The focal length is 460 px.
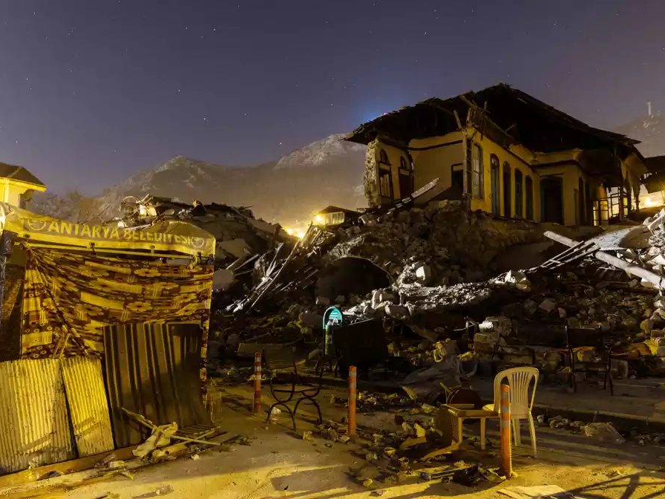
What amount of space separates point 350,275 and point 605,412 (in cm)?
1428

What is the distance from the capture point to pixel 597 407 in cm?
789

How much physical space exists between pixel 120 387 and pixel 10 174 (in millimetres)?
24377

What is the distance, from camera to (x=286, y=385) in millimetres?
10849

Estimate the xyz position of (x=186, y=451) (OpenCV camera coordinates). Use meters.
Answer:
(-1.91, 2.64, 6.03)

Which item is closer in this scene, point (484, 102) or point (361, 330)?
point (361, 330)

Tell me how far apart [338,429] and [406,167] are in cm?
1894

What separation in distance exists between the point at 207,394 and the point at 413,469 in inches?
140

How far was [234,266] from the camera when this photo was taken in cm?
2458

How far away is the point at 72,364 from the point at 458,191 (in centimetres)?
1874

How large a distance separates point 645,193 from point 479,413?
73830 mm

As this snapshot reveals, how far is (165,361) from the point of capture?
22.5 ft

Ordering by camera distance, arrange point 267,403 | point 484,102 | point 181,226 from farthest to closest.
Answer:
1. point 484,102
2. point 267,403
3. point 181,226

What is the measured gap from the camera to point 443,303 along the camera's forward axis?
1494 cm

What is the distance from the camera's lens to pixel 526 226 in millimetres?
22346

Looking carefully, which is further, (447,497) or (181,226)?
(181,226)

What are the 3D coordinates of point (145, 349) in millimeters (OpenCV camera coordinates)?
(-2704, 1447, 6692)

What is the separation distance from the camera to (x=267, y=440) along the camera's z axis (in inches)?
262

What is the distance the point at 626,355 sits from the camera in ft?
33.6

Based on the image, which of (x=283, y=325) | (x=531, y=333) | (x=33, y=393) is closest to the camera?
(x=33, y=393)

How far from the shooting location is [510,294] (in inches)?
613

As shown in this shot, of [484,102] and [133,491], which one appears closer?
[133,491]

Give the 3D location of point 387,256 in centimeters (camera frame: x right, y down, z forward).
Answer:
(226, 29, 1871)
